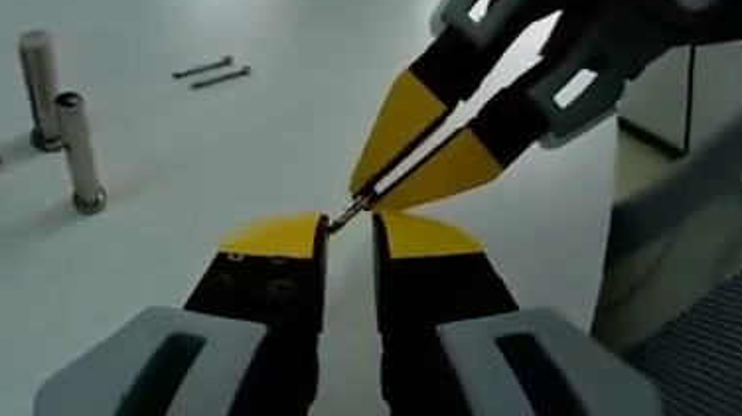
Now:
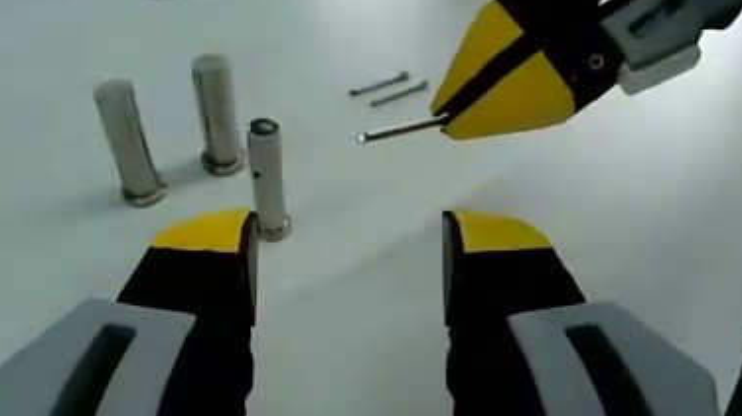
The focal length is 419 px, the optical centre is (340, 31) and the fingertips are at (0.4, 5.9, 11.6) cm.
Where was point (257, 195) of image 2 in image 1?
[71, 168]
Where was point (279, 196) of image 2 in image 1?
[91, 169]
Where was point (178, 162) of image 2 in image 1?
[12, 137]
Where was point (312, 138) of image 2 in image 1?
[134, 117]
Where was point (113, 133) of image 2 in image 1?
out of view
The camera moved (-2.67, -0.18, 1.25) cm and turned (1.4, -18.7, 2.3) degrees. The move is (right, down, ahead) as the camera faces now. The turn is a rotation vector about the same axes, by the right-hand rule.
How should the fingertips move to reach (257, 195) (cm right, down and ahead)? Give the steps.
Same point in image 1: (71, 168)
Lens distortion: too large to triangulate
Depth by eye ≈ 16.9 cm
Right of the camera ≈ -3.6 cm
Down from the camera ≈ 7.1 cm
Offset = (right, down, depth) − fingertips = (-3.6, 7.1, 16.9) − (0.4, 5.9, 11.6) = (-4.0, 1.2, 5.3) cm
Between the fingers? no
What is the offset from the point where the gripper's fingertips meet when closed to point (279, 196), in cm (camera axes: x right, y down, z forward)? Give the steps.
Same point in image 1: (91, 169)
Lens distortion: too large to triangulate
Depth by eye ≈ 17.0 cm
Right of the camera ≈ -2.6 cm
Down from the camera ≈ 7.1 cm
Offset = (right, down, depth) − fingertips = (-2.6, 7.1, 17.0) − (0.4, 5.9, 11.6) = (-3.0, 1.2, 5.4) cm
Between the fingers? no
